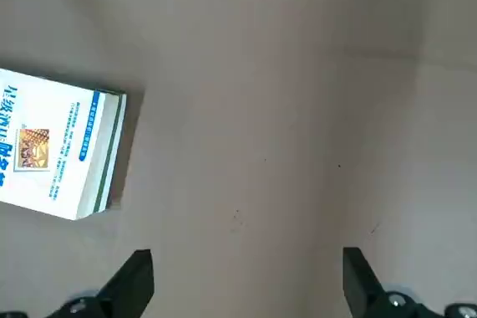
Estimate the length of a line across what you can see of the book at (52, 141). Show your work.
True size: about 16.7 cm
Edge pixels: (38, 211), (64, 84)
Size in pixels = sqrt((64 - 38)^2 + (211 - 84)^2) = 130 px
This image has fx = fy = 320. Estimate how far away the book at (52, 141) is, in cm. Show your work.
Depth = focal length * true size / size in pixels = 320 * 16.7 / 130 = 41.1 cm
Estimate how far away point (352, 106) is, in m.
0.446
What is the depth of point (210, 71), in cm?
45.4
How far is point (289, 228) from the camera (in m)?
0.448
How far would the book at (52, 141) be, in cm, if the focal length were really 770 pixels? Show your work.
Depth = focal length * true size / size in pixels = 770 * 16.7 / 130 = 98.9 cm
